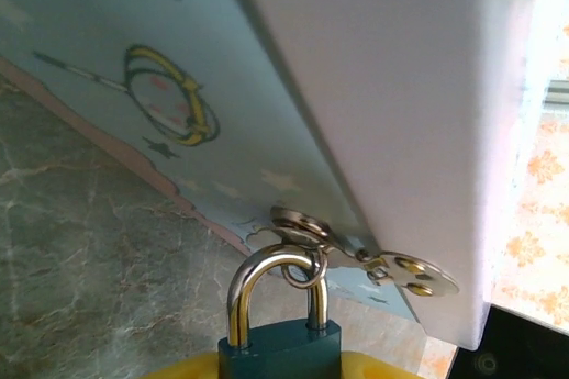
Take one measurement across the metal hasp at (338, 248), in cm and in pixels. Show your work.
True size ≈ 4.3 cm
Edges: (274, 223), (455, 293)
Size in pixels = √((455 − 274)² + (293 − 223)²) = 194 px
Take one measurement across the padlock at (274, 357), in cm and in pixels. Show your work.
True size ≈ 2.5 cm
Edges: (219, 357), (339, 357)
Size in pixels = 339 − 219 = 120 px
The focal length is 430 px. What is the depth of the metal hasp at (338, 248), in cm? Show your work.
Depth = focal length × true size ÷ size in pixels = 430 × 4.3 ÷ 194 = 9.5 cm
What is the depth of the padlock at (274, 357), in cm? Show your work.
Depth = focal length × true size ÷ size in pixels = 430 × 2.5 ÷ 120 = 9.0 cm
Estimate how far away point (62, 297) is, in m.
0.089
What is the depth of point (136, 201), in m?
0.101
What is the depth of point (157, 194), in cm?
10.6
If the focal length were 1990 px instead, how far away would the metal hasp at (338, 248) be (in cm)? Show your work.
Depth = focal length × true size ÷ size in pixels = 1990 × 4.3 ÷ 194 = 44.1 cm
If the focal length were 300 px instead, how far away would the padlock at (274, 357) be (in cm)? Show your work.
Depth = focal length × true size ÷ size in pixels = 300 × 2.5 ÷ 120 = 6.2 cm
